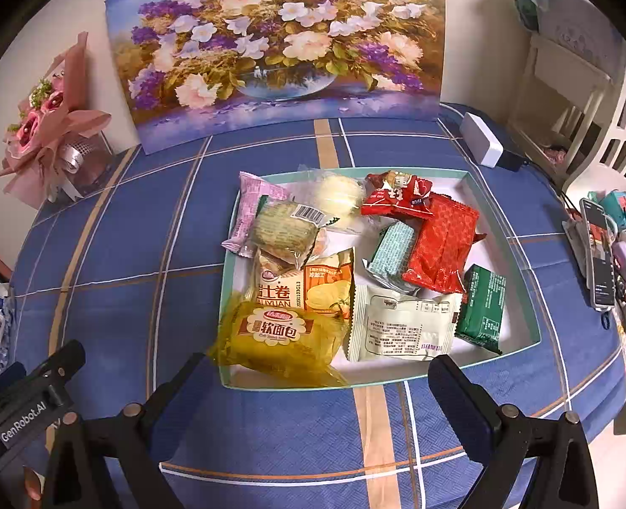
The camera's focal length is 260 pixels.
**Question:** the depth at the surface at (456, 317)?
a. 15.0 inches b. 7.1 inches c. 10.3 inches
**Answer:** b.

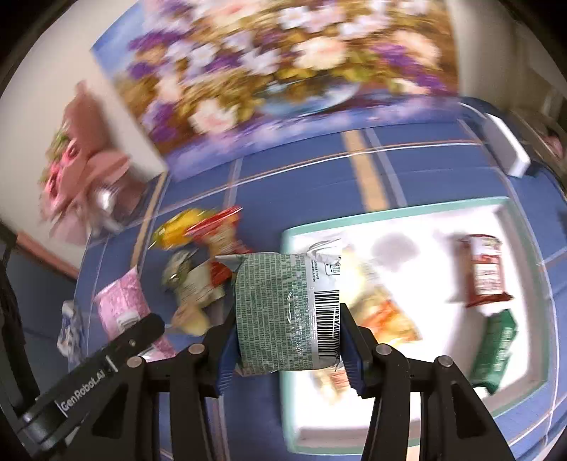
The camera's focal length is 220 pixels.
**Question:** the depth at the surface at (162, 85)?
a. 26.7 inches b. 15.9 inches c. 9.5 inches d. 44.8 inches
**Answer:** c.

